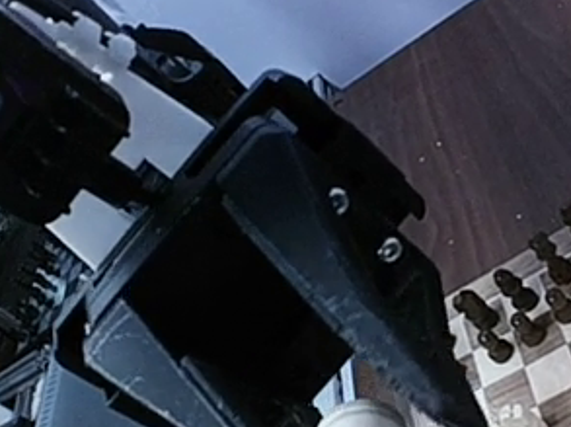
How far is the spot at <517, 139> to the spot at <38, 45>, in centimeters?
49.6 centimeters
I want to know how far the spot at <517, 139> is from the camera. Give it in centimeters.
54.2 centimeters
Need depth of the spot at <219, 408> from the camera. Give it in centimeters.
12.9 centimeters
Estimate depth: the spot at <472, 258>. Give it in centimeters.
50.3 centimeters
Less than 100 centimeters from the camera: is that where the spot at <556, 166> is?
yes
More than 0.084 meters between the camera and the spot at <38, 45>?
yes
